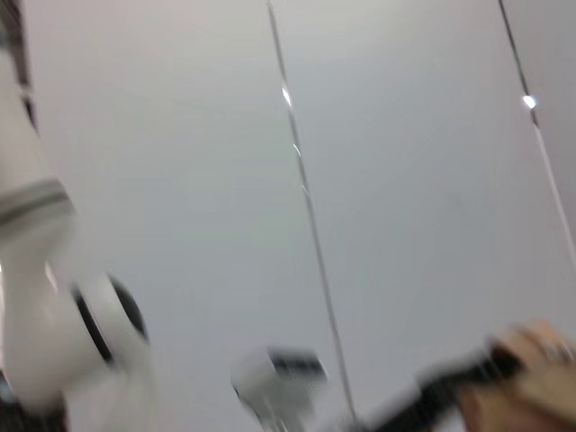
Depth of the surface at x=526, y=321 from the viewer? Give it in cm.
87.4 centimeters
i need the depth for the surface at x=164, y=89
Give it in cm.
87.8 centimeters
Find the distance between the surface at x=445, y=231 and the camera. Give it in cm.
89.3 centimeters
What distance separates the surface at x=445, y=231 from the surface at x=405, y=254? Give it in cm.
8.0 centimeters
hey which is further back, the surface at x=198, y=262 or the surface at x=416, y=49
the surface at x=416, y=49
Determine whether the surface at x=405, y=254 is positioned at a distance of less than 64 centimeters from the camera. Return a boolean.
false
